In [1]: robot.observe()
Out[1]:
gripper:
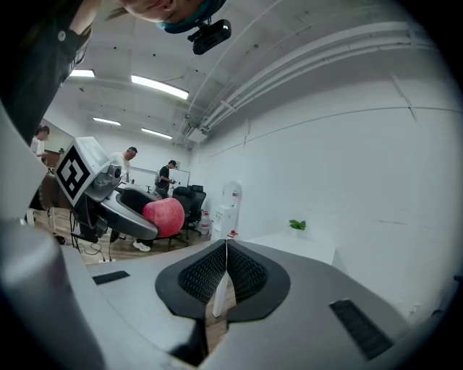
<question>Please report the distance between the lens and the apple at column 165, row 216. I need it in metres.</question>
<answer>0.15 metres.</answer>
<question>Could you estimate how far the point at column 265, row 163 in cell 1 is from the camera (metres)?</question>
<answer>1.59 metres.</answer>
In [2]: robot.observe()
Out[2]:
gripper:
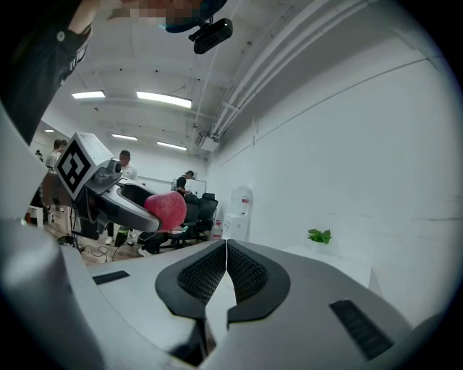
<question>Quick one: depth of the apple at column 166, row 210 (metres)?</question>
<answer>0.15 metres.</answer>
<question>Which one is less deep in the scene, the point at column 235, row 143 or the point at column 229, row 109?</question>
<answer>The point at column 229, row 109.</answer>
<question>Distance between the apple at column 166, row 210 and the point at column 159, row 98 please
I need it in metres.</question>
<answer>2.68 metres.</answer>
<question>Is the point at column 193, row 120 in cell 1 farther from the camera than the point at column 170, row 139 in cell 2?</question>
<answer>No.</answer>
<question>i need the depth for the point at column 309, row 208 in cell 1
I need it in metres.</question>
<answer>0.99 metres.</answer>
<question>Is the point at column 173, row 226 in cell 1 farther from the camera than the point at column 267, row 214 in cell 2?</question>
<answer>No.</answer>
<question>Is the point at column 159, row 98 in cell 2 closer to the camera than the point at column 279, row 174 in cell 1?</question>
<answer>No.</answer>
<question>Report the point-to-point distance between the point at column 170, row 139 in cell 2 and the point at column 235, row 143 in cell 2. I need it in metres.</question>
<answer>3.52 metres.</answer>
